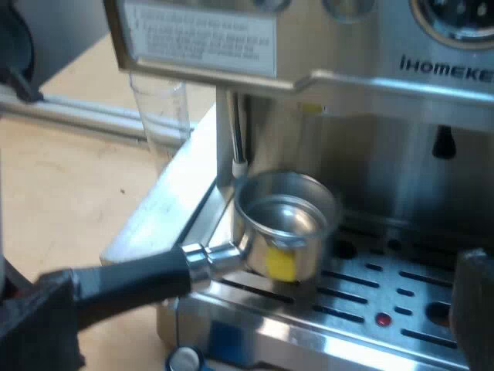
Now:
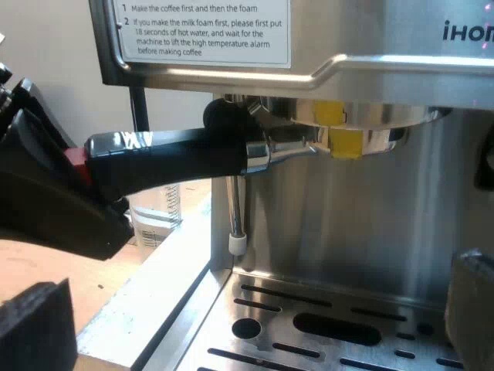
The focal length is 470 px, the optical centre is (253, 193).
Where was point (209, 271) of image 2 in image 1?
[216, 187]
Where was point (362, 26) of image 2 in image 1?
[335, 52]
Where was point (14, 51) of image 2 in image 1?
out of view
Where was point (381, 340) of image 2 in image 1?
[356, 254]
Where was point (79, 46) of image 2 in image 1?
out of view
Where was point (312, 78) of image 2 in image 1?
[293, 87]
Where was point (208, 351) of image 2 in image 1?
hidden
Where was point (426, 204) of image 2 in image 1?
[404, 145]
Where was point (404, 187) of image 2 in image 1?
[385, 130]
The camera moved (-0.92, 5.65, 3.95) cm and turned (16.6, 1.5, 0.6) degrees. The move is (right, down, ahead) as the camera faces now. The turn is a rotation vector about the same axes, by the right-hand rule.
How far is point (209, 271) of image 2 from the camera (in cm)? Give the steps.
In image 1: (216, 187)
Lens distortion: small
Corrected for the turn = (216, 187) rotated by (-16.6, -1.5, -0.6) degrees = (202, 327)
Shift in y = 327 - 271 = 56 px
Pixels from centre = 327 - 193 = 134 px
Depth = (focal length * move down - pixels from centre * move ahead) / shift = (470 * 5.65 - 134 * 3.95) / 56 = (2655.5 - 529.3) / 56 = 2126.2 / 56 = 38.0 cm
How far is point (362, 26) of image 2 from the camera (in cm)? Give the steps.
In image 1: (335, 52)
Lens distortion: small
Corrected for the turn = (335, 52) rotated by (-16.6, -1.5, -0.6) degrees = (318, 192)
Shift in y = 192 - 26 = 166 px
Pixels from centre = 192 - 193 = -1 px
Depth = (focal length * move down - pixels from centre * move ahead) / shift = (470 * 5.65 - (-1) * 3.95) / 166 = (2655.5 - (-3.95)) / 166 = 2659.45 / 166 = 16.0 cm
